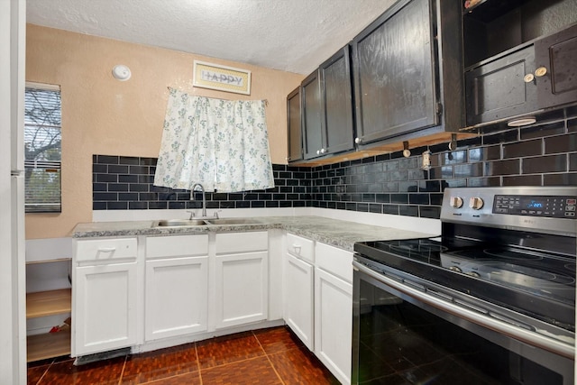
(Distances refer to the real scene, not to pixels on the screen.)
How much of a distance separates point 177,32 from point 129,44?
473 millimetres

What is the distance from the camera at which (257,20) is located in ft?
6.66

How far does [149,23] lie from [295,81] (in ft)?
4.54

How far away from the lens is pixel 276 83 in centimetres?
287

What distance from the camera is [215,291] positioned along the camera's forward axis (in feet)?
6.70

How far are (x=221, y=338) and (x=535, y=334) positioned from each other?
1960 mm

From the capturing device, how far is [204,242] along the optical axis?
6.57 ft

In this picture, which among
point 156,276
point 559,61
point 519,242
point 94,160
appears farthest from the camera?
point 94,160

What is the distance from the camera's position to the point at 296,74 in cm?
295

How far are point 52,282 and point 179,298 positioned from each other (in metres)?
1.01

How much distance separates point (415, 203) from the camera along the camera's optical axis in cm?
178

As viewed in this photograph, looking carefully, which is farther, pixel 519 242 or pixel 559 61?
pixel 519 242

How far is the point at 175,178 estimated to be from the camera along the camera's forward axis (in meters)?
2.42

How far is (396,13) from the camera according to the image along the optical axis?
1449 millimetres

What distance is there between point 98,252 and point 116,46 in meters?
1.64

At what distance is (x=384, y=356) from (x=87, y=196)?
2289 mm

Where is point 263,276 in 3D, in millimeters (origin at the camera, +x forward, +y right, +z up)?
(2174, -187, -632)

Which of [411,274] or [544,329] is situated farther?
[411,274]

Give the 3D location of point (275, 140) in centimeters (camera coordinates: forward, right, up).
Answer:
(286, -13, 52)

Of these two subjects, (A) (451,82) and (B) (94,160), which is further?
(B) (94,160)

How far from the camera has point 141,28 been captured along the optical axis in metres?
2.14

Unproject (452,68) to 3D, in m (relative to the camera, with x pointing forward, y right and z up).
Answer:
(1.25, 0.71, 0.54)

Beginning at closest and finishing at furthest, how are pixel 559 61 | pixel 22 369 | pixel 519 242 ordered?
pixel 22 369 → pixel 559 61 → pixel 519 242
